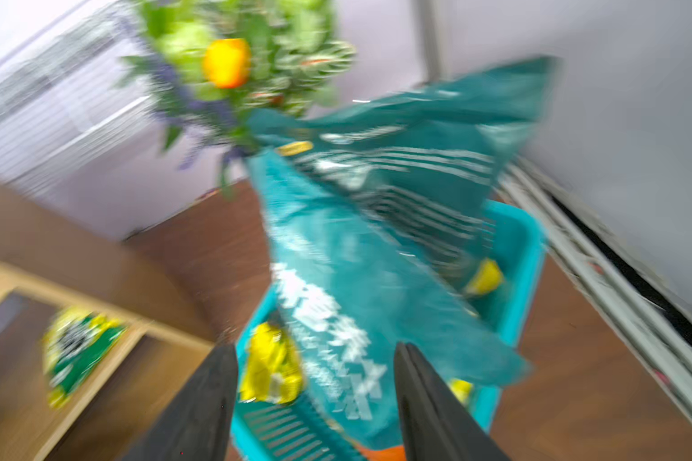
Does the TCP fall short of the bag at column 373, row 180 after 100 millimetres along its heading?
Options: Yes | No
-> Yes
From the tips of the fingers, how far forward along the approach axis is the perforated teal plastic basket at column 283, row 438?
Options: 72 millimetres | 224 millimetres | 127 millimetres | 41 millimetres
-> 127 millimetres
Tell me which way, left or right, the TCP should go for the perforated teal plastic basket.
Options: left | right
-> left
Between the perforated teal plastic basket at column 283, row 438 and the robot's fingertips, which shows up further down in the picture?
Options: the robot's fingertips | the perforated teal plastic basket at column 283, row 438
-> the perforated teal plastic basket at column 283, row 438
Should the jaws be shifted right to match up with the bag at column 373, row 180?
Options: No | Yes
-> Yes
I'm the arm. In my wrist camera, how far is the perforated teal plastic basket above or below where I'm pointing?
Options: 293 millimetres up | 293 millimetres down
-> 293 millimetres down
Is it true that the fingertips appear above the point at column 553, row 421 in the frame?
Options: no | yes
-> yes
